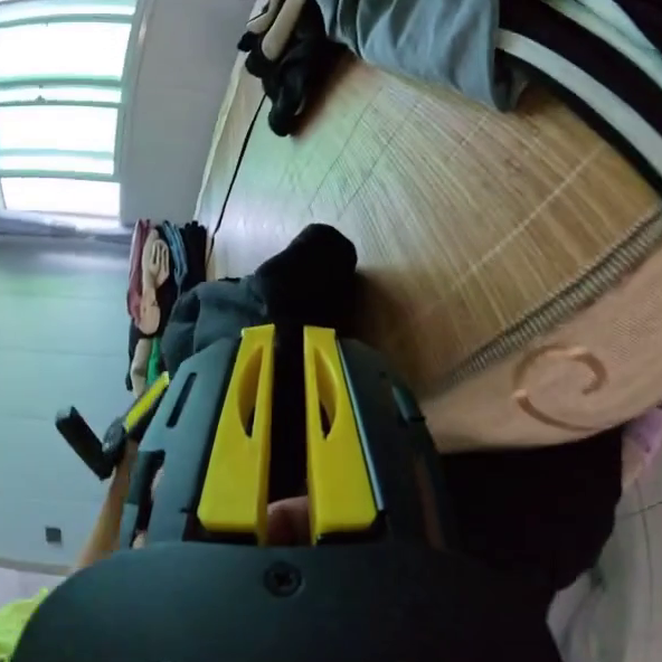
Figure out whether the spot at x=68, y=274 or the spot at x=475, y=187 is nearer the camera. -> spot at x=475, y=187
which one is more distant the spot at x=459, y=332 or the spot at x=48, y=529 -> spot at x=48, y=529
Hey, which is nearer the camera, the spot at x=40, y=376 or the spot at x=478, y=296? -> spot at x=478, y=296
Work out how far the spot at x=76, y=214 is from the camera's viewpoint. (Unit: centimeters) Number only. -> 237
Kindly provide the distance between the spot at x=40, y=376 and the spot at x=68, y=274. (Unit: centimeters) Number only. -> 106
In three-dimensional space, how far apart are the spot at x=48, y=529 and the spot at x=459, y=332, in centimeters? Number only. -> 280
What's the straight distance from the spot at x=76, y=214 over to the spot at x=475, y=187, in centimeters? Number only. -> 358
